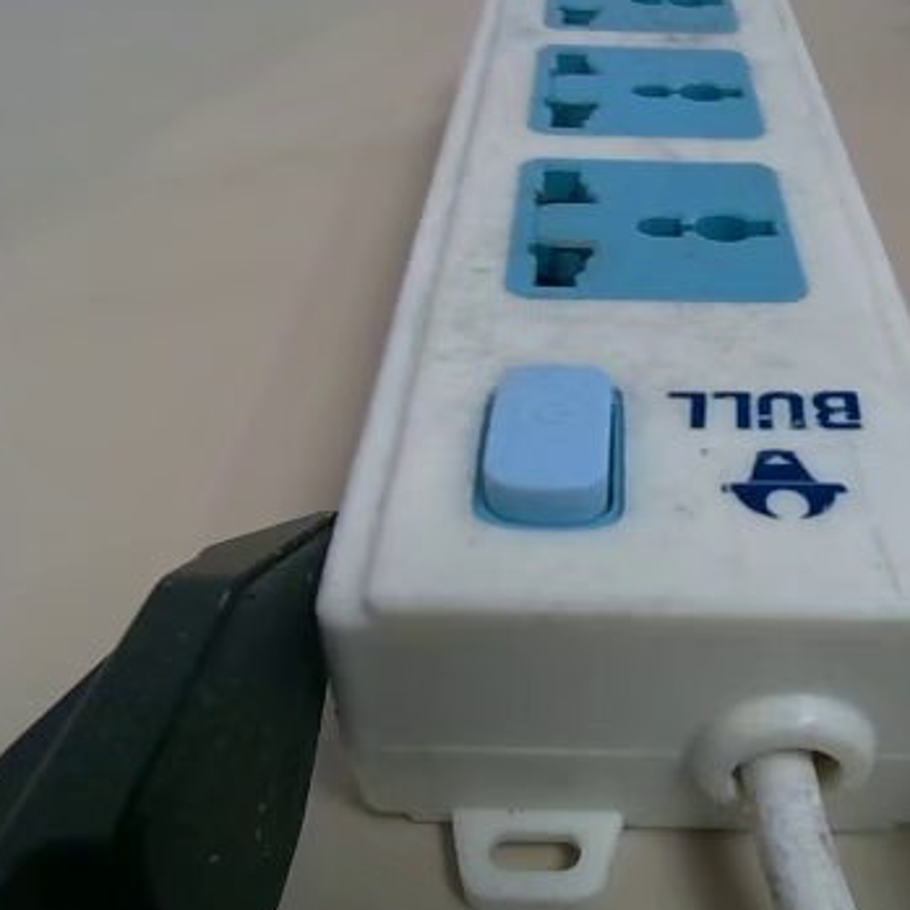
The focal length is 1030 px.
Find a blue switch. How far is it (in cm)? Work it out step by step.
Position in the image: (551, 449)
Edges: (483, 445), (619, 445)
Size in pixels = 619 - 483 = 136 px
Actual size: about 1.1 cm
Distance from the camera = focal length * actual size / size in pixels = 1030 * 1.1 / 136 = 8.3 cm
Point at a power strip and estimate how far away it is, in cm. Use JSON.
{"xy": [668, 535], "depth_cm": 8.3}
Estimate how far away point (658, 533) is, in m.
0.08
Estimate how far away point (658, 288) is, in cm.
11.0
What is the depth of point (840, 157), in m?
0.13
